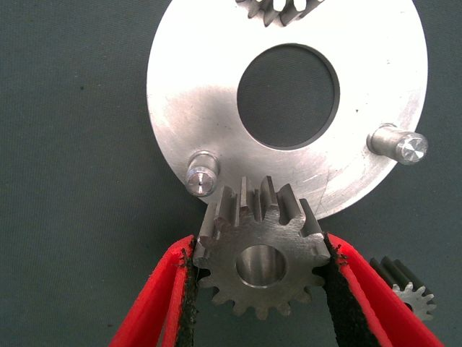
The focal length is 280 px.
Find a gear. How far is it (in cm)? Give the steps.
Position in the image: (271, 265)
Edges: (200, 231), (324, 264)
Size in pixels = sqrt((324 - 200)^2 + (264 - 231)^2) = 128 px
Physical size: about 3.8 cm
Distance = focal length * physical size / size in pixels = 280 * 3.8 / 128 = 8.3 cm
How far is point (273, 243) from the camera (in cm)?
8.0
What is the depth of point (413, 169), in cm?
15.7
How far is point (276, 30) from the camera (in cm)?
12.6
